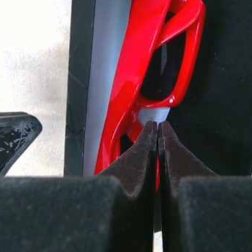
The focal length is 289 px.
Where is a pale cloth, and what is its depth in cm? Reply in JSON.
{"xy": [107, 49], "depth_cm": 17.1}
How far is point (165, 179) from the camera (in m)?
0.078
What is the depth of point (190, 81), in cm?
14.5
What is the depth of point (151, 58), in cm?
13.4
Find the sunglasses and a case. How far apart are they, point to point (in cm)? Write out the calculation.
Sunglasses: at (148, 42), depth ~ 13.2 cm
Case: at (236, 79), depth ~ 13.3 cm
Difference across the image ~ 4.4 cm
Depth difference = 13.3 - 13.2 = 0.1 cm
Total distance = sqrt(difference across the image**2 + depth difference**2) = sqrt(4.4**2 + 0.1**2) = 4.4 cm
